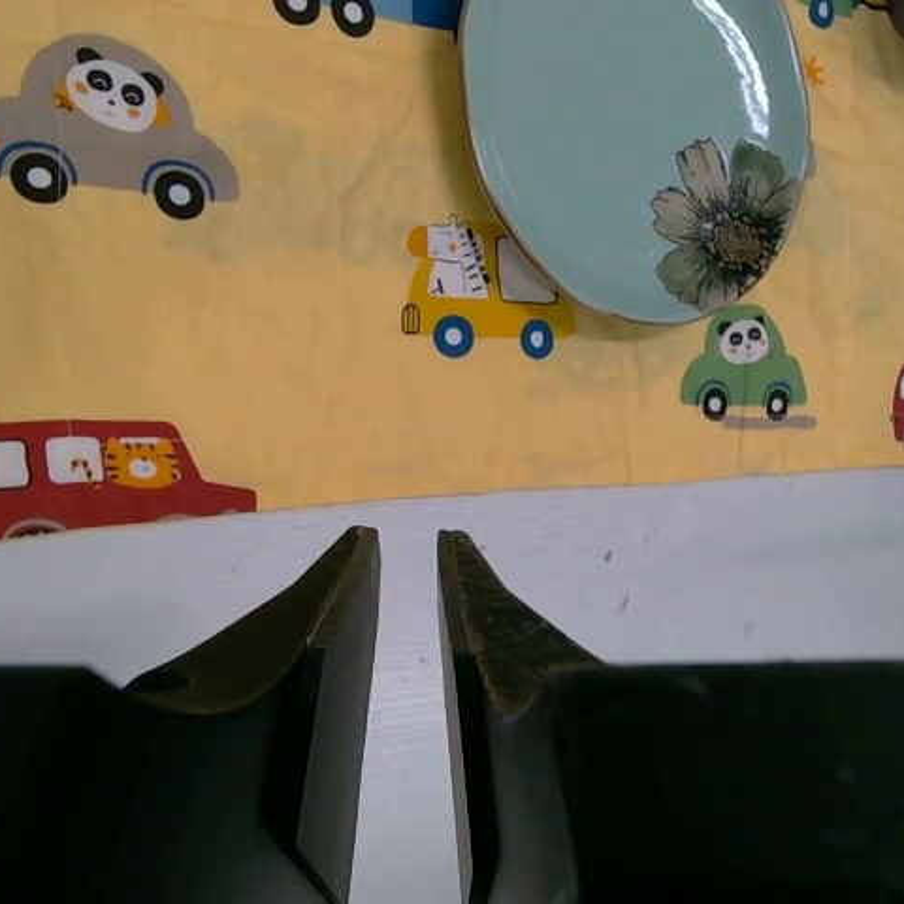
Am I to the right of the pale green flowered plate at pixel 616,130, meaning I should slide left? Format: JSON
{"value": false}
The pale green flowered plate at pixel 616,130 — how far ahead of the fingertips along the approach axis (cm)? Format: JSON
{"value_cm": 25.2}
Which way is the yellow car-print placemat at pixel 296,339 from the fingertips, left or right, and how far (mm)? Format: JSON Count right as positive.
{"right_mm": -47}
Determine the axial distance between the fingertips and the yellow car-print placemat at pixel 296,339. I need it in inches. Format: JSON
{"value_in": 5.5}
